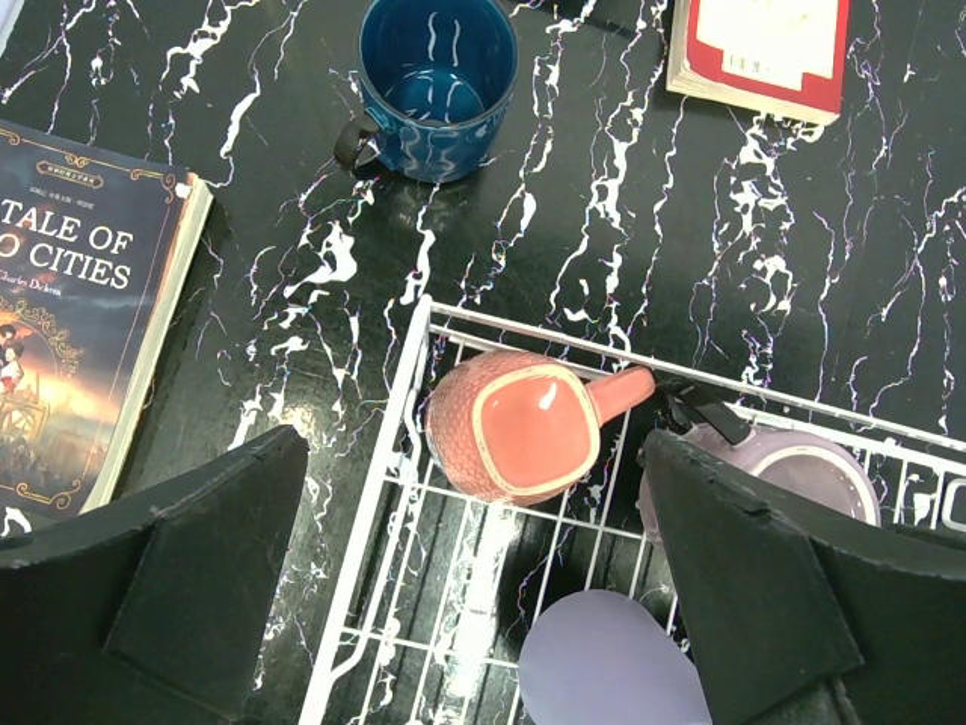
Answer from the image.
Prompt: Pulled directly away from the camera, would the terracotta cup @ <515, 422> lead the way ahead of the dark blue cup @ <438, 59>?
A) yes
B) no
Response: B)

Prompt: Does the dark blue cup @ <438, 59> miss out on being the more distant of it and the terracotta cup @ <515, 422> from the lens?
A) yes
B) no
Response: B)

